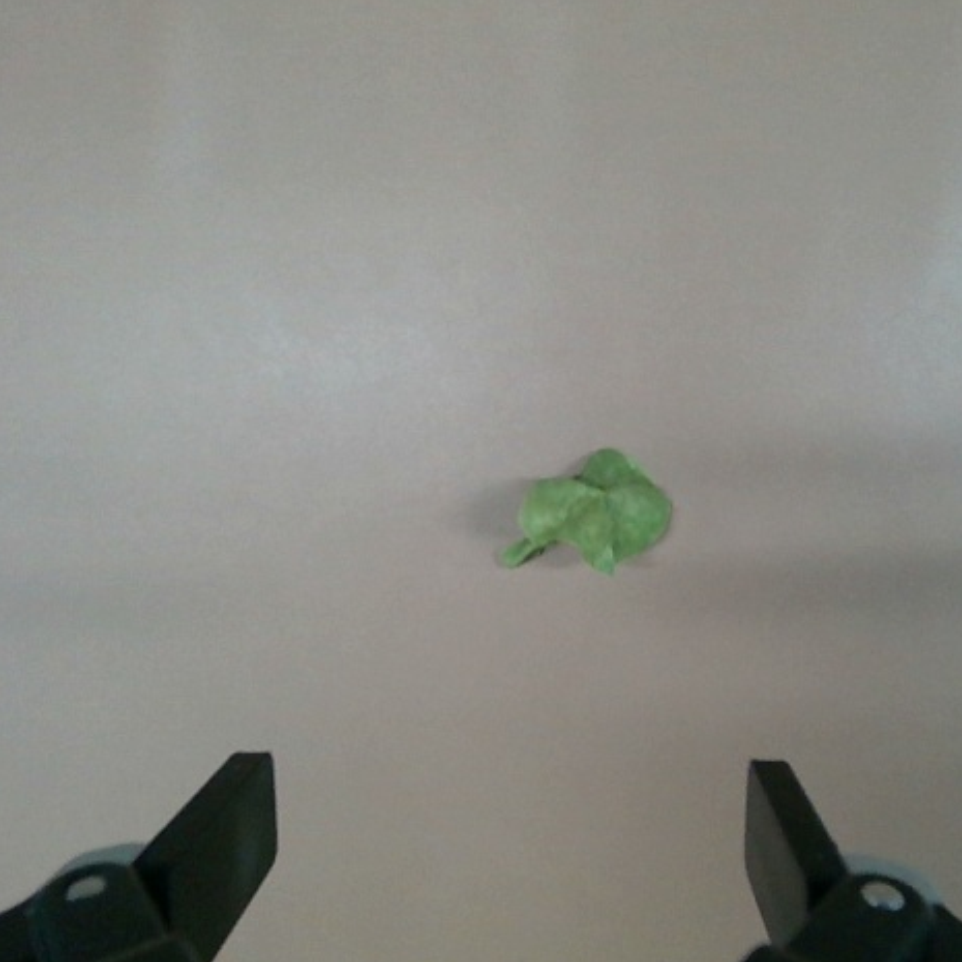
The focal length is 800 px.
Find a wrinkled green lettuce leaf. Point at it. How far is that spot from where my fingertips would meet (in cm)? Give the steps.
Where the fingertips would meet: at (512, 800), depth: about 16.4 cm
Wrinkled green lettuce leaf: at (605, 509), depth: about 52.0 cm
Ahead = object depth - fingertip depth = 52.0 - 16.4 = 35.6 cm
Right of the fingertips: about 3.8 cm
Down from the fingertips: about -5.4 cm
Total distance = sqrt(ahead^2 + right^2 + down^2) = sqrt(35.6^2 + 3.8^2 + (-5.4)^2) = 36.2 cm
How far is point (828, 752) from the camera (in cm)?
56.8
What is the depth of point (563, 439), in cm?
55.0
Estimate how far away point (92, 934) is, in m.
0.10
